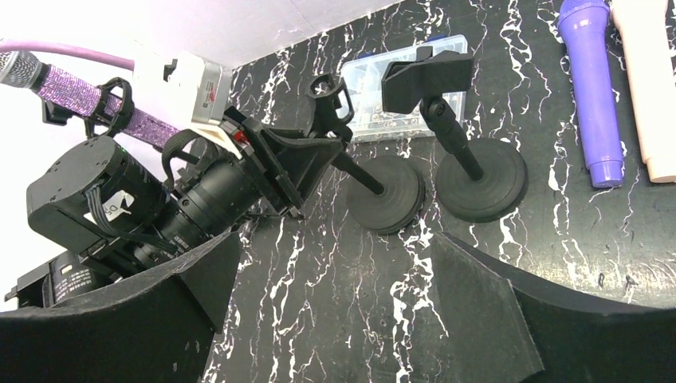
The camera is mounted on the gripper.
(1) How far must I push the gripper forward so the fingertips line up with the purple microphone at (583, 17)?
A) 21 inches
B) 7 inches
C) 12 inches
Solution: C
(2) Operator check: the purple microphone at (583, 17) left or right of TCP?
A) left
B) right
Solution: B
